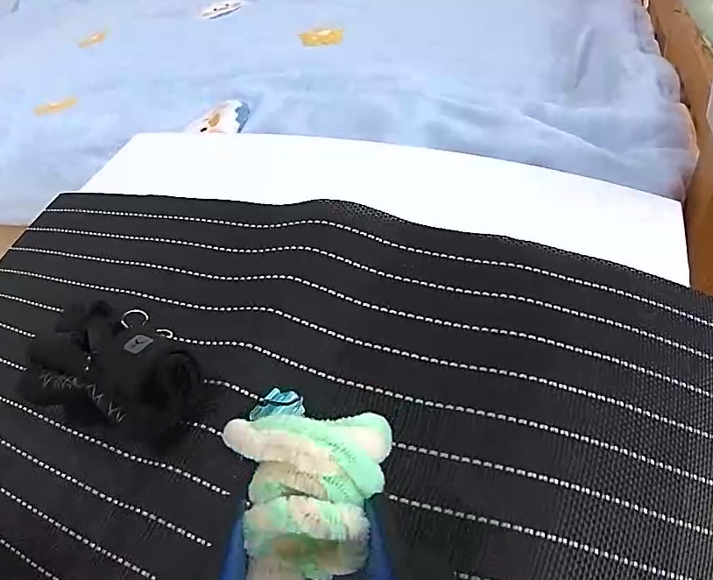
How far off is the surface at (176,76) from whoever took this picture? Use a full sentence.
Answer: The z-distance from the camera to the surface at (176,76) is 64.6 centimeters.
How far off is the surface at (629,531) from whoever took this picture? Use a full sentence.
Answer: The z-distance from the camera to the surface at (629,531) is 15.6 centimeters.
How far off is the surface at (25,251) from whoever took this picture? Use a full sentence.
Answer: The z-distance from the camera to the surface at (25,251) is 31.5 centimeters.
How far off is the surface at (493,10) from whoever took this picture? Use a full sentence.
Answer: The z-distance from the camera to the surface at (493,10) is 71.7 centimeters.
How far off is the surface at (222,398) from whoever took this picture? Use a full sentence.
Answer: The z-distance from the camera to the surface at (222,398) is 20.8 centimeters.
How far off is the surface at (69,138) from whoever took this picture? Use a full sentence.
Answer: The z-distance from the camera to the surface at (69,138) is 55.7 centimeters.
